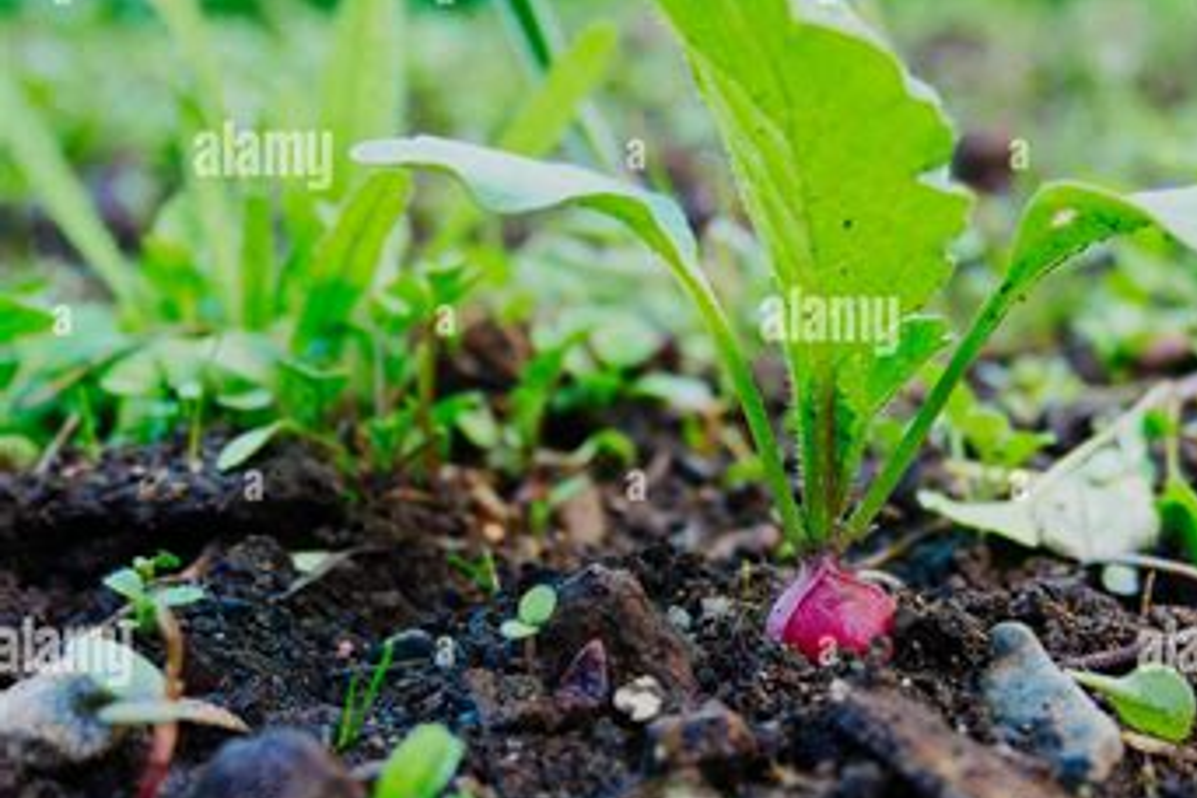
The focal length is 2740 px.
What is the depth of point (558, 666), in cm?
47.2
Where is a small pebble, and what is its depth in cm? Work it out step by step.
Position in the image: (1048, 708)
Opposite edges: (992, 628), (1104, 778)
Apparent size = sqrt((1104 - 992)^2 + (778 - 628)^2) = 187 px
Real size: about 3.1 cm
Distance from the camera = focal length * real size / apparent size = 2740 * 3.1 / 187 = 45.4 cm
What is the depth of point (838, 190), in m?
0.442
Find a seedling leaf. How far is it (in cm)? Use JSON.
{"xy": [810, 145], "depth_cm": 43.5}
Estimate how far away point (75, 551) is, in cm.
54.1
